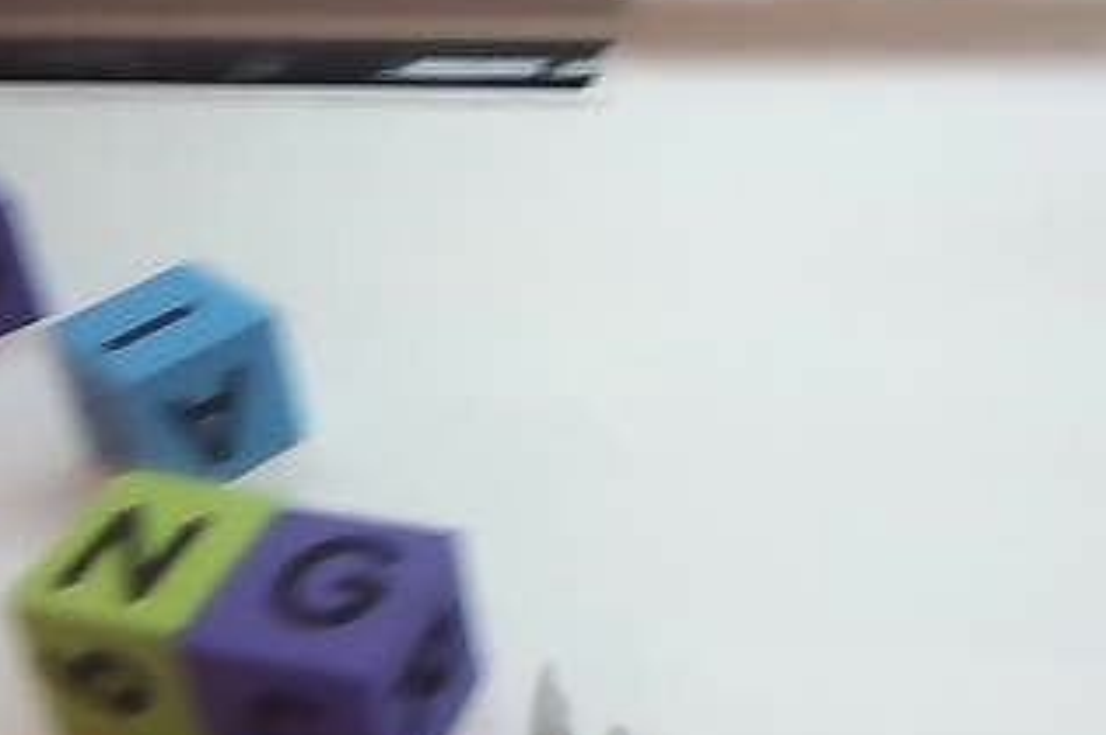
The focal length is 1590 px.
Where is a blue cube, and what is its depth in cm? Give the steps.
Pixel: (176, 365)
Edge pixels: (89, 417), (278, 341)
Size in pixels = √((278 - 89)² + (417 - 341)²) = 204 px
Physical size ≈ 5.9 cm
Depth = focal length × physical size / size in pixels = 1590 × 5.9 / 204 = 46.0 cm
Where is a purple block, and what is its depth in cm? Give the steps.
Pixel: (334, 652)
Edge pixels: (186, 630), (471, 687)
Size in pixels = √((471 - 186)² + (687 - 630)²) = 291 px
Physical size ≈ 7.2 cm
Depth = focal length × physical size / size in pixels = 1590 × 7.2 / 291 = 39.3 cm
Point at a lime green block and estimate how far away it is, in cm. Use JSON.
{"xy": [106, 607], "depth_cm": 38.0}
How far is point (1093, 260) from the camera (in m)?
0.584
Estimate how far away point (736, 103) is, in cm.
71.4
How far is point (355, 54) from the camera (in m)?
0.785
